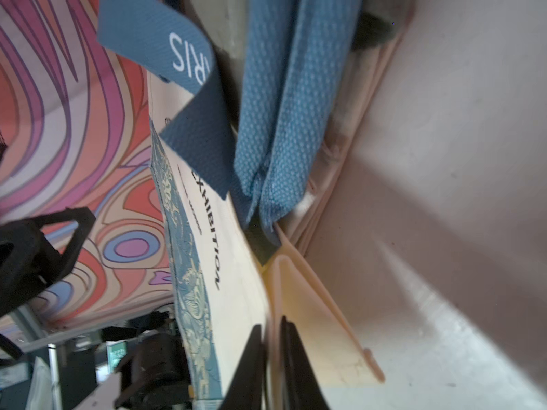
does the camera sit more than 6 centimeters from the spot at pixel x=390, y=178 yes
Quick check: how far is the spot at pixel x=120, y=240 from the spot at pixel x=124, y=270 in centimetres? about 9.7 centimeters
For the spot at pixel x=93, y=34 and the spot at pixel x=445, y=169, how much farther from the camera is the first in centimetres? about 27.5 centimeters
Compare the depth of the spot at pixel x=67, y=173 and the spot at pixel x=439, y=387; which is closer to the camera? the spot at pixel x=439, y=387
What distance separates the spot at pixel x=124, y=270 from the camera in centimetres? about 60.8 centimeters
